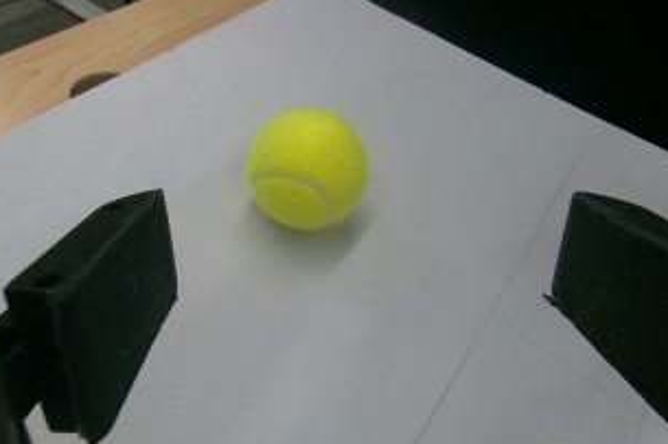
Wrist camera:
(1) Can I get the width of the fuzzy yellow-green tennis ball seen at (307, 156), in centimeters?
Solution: 6.2
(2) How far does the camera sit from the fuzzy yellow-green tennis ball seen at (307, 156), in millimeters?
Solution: 234
